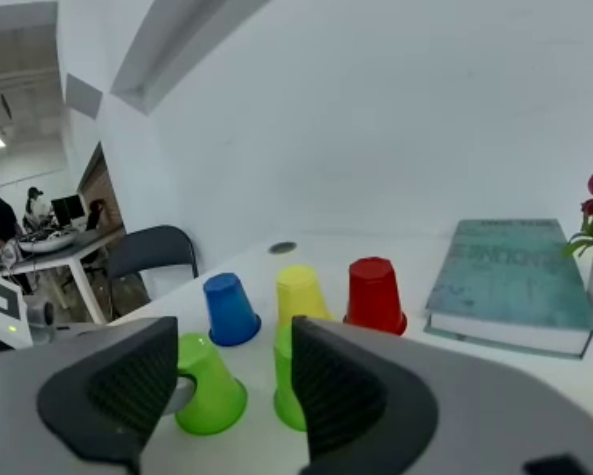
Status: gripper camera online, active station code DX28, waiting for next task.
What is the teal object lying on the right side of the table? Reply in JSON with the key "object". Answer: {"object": "book"}
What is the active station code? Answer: DX28
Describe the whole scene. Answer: Several upside-down plastic cups in blue, yellow, red and green stand on a white table against a white wall, with a thick teal book to their right. The dark jaws of a gripper reach in from the bottom of the picture. On the left there is a dark chair, and people and a desk with a monitor can be seen in the background.
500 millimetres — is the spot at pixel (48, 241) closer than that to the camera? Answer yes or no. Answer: no
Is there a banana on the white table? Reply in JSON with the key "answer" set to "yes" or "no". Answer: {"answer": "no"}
